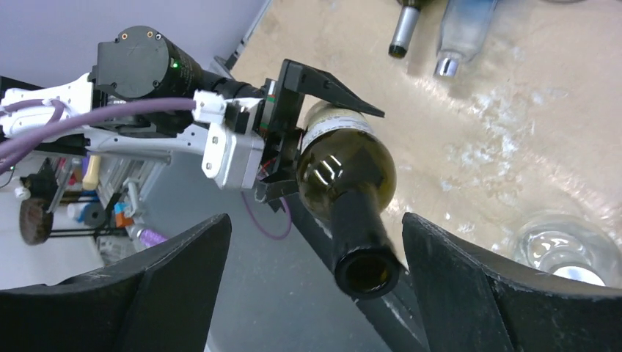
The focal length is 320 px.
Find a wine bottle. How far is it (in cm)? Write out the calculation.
Position in the image: (346, 166)
Opposite edges: (302, 202), (392, 198)
Span in the image = sqrt((392 - 302)**2 + (202 - 198)**2) = 90 px
Real span ~ 6.3 cm
Depth = focal length * real span / span in the image = 320 * 6.3 / 90 = 22.4 cm
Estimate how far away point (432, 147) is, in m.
0.508
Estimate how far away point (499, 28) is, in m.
0.462
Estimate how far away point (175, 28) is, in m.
0.686
